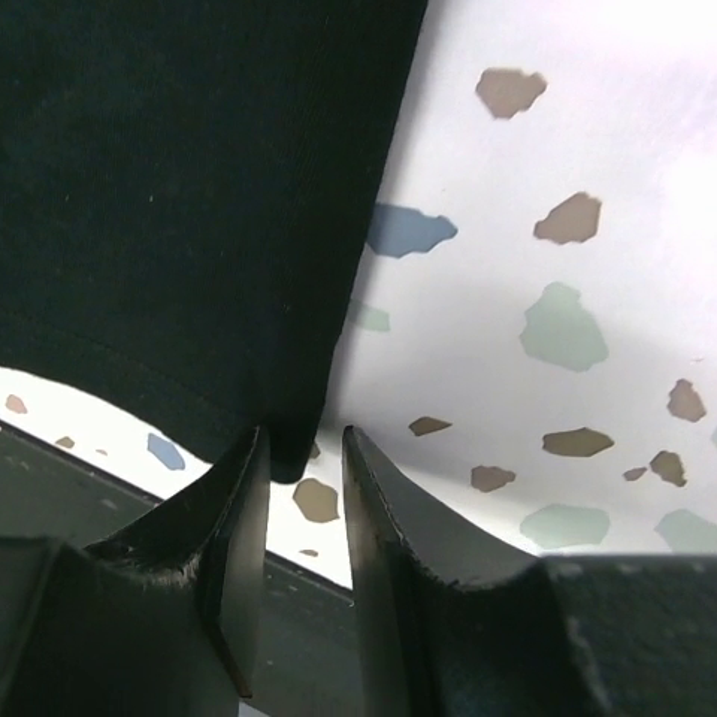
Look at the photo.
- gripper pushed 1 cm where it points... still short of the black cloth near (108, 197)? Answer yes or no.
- Yes.
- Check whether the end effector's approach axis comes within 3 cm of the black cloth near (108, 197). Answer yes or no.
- No.
